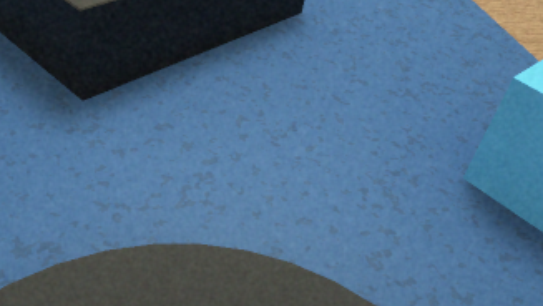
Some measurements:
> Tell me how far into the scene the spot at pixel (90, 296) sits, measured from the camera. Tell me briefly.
About 8.5 inches.
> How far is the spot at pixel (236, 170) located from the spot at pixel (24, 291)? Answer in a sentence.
I'd say 4.8 inches.
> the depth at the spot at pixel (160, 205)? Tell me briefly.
Approximately 10.7 inches.
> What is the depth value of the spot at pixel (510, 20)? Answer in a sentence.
It's about 101.4 inches away.
